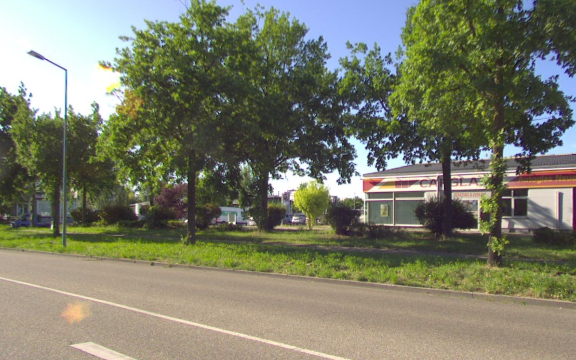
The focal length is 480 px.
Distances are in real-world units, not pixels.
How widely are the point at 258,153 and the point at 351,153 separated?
37.5 ft

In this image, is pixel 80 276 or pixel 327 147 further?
pixel 327 147

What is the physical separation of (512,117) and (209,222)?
24991 mm

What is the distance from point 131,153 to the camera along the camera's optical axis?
20.0 m

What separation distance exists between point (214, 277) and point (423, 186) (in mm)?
23783

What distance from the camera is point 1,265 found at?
54.1 ft

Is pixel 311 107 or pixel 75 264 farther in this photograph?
pixel 311 107

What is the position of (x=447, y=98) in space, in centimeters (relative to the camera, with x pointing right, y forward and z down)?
(510, 1525, -254)

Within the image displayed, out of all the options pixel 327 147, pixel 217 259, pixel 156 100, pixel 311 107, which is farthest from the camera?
pixel 327 147

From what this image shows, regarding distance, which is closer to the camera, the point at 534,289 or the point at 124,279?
the point at 534,289

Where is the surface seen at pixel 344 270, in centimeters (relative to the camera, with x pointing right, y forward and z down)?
(155, 1294, 238)

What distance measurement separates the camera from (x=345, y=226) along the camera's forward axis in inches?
1019

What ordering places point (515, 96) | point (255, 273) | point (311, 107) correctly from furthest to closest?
point (311, 107)
point (255, 273)
point (515, 96)

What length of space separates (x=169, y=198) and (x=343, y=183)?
37.8 m

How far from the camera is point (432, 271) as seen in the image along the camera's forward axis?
459 inches

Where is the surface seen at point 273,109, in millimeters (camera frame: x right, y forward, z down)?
(-559, 19445, -2737)

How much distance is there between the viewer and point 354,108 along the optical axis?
27.8 m

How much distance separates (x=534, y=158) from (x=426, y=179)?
50.0 feet

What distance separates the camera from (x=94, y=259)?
1878cm

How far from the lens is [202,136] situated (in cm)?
1629

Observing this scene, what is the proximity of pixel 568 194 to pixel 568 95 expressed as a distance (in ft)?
65.4

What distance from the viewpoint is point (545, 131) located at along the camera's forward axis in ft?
62.0

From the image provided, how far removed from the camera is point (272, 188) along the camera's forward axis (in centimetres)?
1839
